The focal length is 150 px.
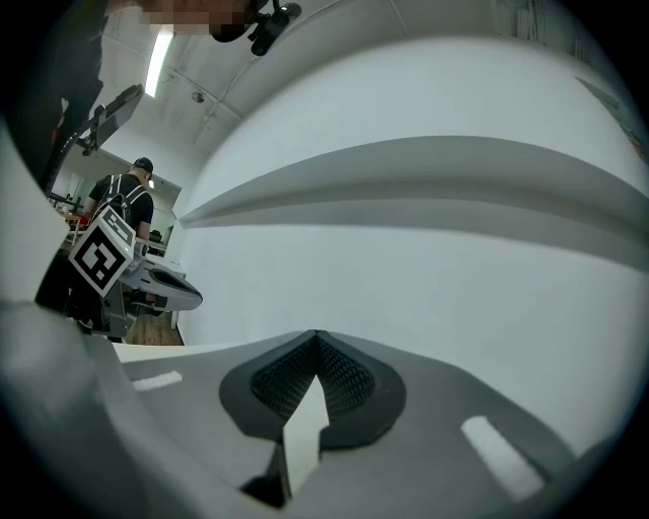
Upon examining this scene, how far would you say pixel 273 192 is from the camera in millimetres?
726

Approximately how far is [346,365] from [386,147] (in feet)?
1.476

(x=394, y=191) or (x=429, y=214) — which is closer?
(x=429, y=214)

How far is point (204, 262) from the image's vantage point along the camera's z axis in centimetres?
118.8

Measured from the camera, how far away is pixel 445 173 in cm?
33.2

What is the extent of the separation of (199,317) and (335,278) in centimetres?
126.8

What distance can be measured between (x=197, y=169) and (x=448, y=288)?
3813 millimetres

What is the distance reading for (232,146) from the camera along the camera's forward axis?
1.202m

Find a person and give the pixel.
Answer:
[126,208]

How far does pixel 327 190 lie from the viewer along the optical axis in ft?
1.964

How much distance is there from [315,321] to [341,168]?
0.508 m

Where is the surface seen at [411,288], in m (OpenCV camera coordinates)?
(0.229, 0.083, 0.360)

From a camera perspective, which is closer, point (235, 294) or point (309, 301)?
point (309, 301)

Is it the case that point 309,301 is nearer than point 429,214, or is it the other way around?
point 429,214

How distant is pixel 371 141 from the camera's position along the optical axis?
342 mm

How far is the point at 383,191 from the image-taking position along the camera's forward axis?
0.469 meters

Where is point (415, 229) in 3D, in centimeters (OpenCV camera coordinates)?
(26.1, -7.5, 39.0)

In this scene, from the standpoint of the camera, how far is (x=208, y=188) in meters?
1.209
